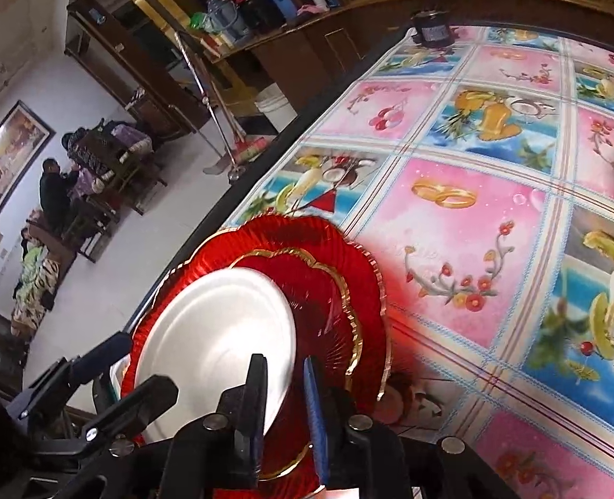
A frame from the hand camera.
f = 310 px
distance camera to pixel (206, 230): 0.34m
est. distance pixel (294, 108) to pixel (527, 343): 1.83m
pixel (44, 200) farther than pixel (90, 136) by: 0.34m
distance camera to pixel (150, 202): 2.81m
